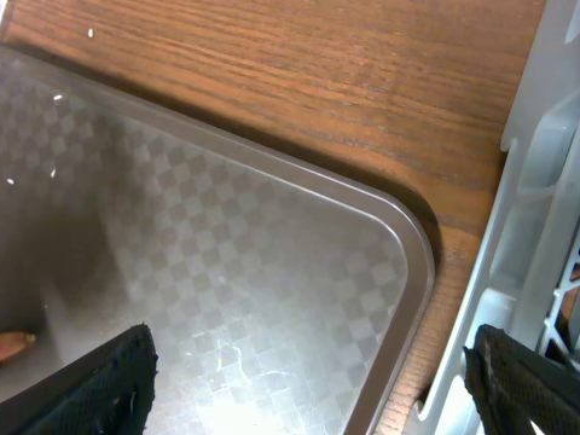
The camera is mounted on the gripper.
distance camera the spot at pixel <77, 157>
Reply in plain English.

I'd estimate 297 mm.

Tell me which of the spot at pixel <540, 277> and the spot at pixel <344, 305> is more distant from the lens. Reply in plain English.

It's the spot at pixel <344, 305>.

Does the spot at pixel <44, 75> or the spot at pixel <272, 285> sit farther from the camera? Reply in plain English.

Probably the spot at pixel <44, 75>.

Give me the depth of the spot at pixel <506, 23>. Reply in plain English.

Around 229 mm.

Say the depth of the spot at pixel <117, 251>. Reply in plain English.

Close to 281 mm.

